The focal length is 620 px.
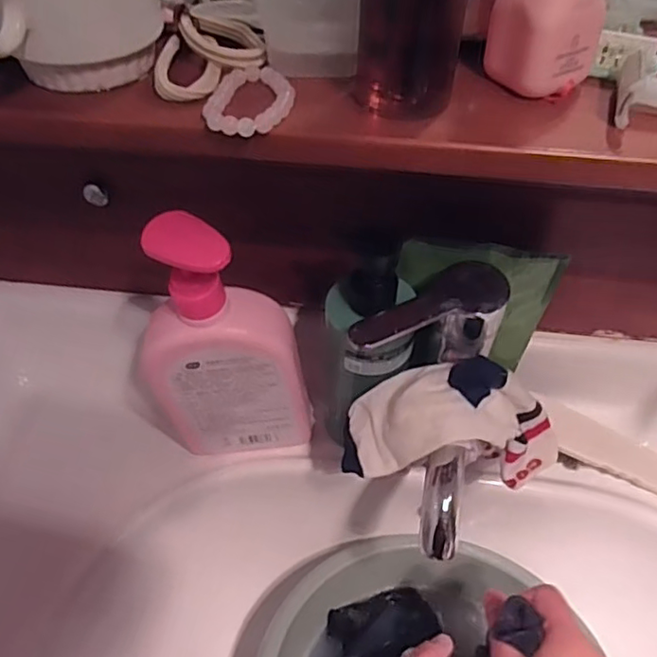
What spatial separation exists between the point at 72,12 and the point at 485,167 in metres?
0.196

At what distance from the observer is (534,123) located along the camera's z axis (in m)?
0.293

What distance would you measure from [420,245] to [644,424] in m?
0.268

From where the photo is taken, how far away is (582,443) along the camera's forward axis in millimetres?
495

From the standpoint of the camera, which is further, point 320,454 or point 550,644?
point 320,454

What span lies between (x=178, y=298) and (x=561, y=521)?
1.222ft

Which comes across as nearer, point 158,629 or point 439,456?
point 439,456

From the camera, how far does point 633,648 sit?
49.7cm

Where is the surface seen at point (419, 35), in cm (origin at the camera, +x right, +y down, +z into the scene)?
(4.0, -12.7, 26.8)

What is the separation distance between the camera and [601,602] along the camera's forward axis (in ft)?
1.682

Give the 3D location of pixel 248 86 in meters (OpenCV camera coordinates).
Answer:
(-0.040, -0.122, 0.311)

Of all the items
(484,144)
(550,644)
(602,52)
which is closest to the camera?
(484,144)

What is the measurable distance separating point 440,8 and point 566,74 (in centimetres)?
7.5

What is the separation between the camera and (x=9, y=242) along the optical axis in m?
0.509

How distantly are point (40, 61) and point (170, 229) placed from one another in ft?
0.323

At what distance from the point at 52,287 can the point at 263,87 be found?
1.057 ft

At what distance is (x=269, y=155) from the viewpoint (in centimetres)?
28.7

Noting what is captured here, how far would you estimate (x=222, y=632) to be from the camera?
52.2 cm

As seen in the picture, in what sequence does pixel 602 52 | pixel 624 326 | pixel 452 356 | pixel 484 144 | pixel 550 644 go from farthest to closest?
pixel 624 326
pixel 452 356
pixel 550 644
pixel 602 52
pixel 484 144

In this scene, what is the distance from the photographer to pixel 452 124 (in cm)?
28.8

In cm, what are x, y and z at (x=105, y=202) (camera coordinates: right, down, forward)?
(-16.3, -9.3, 45.2)

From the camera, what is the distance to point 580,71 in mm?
302

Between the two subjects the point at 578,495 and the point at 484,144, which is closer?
the point at 484,144
